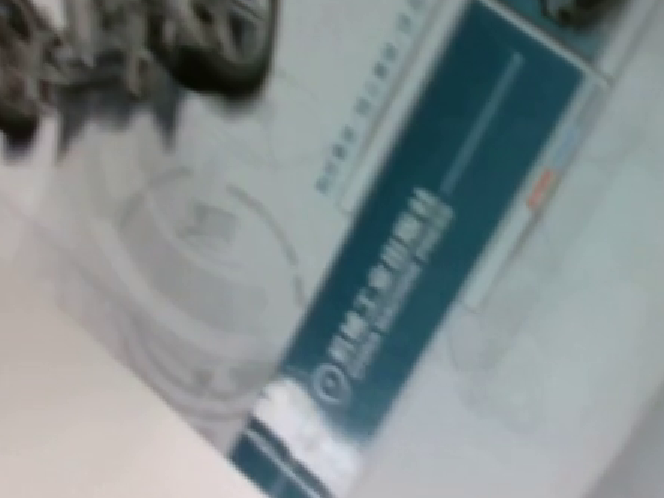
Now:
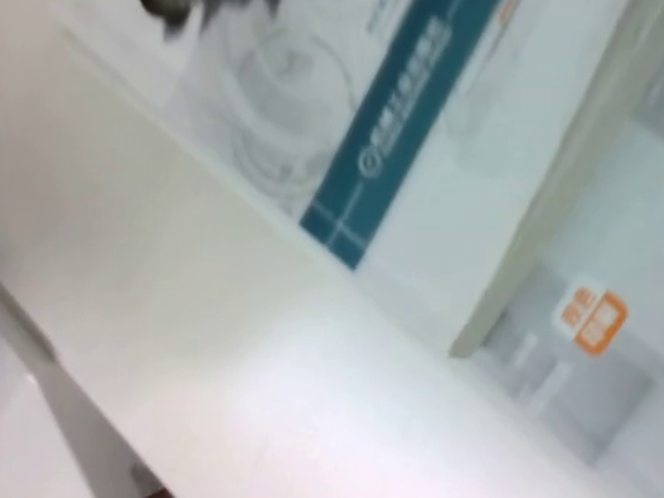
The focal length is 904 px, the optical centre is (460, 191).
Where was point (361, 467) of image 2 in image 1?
out of view
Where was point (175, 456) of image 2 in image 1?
out of view
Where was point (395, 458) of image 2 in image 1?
out of view
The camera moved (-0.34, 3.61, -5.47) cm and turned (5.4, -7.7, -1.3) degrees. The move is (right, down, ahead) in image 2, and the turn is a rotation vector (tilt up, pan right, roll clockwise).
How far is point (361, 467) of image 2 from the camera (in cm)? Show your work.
Same point in image 1: out of view, so can't triangulate
Estimated depth ≈ 30.5 cm
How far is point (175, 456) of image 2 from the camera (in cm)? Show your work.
Same point in image 1: out of view, so can't triangulate
Estimated depth ≈ 35.1 cm
